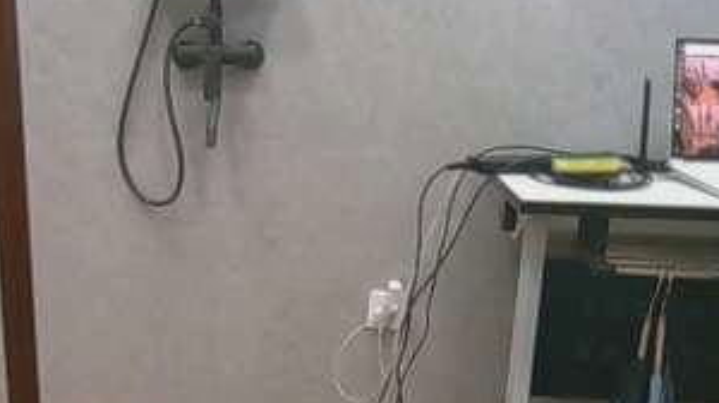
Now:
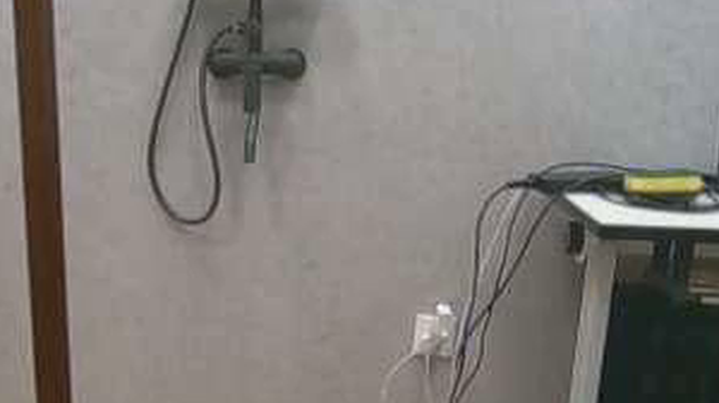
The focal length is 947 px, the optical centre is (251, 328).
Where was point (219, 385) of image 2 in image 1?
[185, 357]
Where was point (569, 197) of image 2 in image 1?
[501, 177]
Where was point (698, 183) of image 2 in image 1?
[618, 164]
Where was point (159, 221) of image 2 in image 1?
[127, 203]
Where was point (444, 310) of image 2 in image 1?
[395, 285]
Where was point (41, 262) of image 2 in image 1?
[5, 234]
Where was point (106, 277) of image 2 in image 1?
[78, 255]
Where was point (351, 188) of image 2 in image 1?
[306, 171]
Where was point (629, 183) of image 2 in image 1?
[555, 164]
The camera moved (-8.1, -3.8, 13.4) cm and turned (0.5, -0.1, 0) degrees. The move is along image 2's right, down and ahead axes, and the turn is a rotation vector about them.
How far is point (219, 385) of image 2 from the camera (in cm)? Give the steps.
In image 1: (185, 357)
Lens distortion: small
Corrected for the turn = (185, 357) rotated by (-0.5, 0.1, 0) degrees = (187, 365)
Disparity in x = 187 − 219 = -32 px
Pixels from centre = 187 − 251 = -64 px
Depth = (focal length × move right − pixels from centre × move ahead) / disparity = (947 × (-8.1) − (-64) × 13.4) / (-32) = (-7670.7 − (-857.6)) / (-32) = -6813.1 / (-32) = 212.9 cm
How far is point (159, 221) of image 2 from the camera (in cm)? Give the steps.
In image 1: (127, 203)
Lens distortion: small
Corrected for the turn = (127, 203) rotated by (-0.5, 0.1, 0) degrees = (129, 211)
Disparity in x = 129 − 159 = -30 px
Pixels from centre = 129 − 251 = -122 px
Depth = (focal length × move right − pixels from centre × move ahead) / disparity = (947 × (-8.1) − (-122) × 13.4) / (-30) = (-7670.7 − (-1634.8)) / (-30) = -6035.9 / (-30) = 201.2 cm
